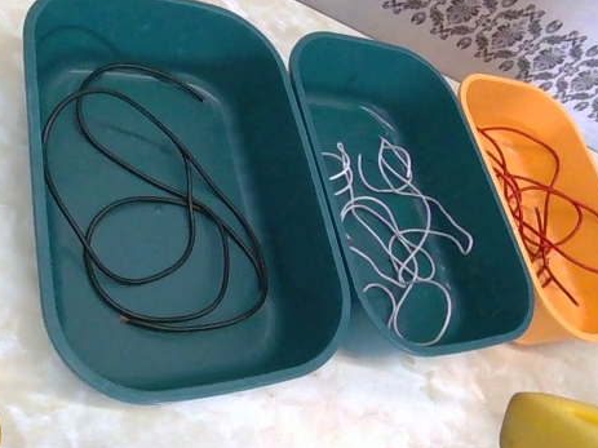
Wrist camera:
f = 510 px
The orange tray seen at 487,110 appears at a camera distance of 52.4 centimeters.
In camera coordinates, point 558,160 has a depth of 53.3 centimeters.
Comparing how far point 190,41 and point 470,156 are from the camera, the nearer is point 190,41.
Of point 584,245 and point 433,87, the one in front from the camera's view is point 433,87.
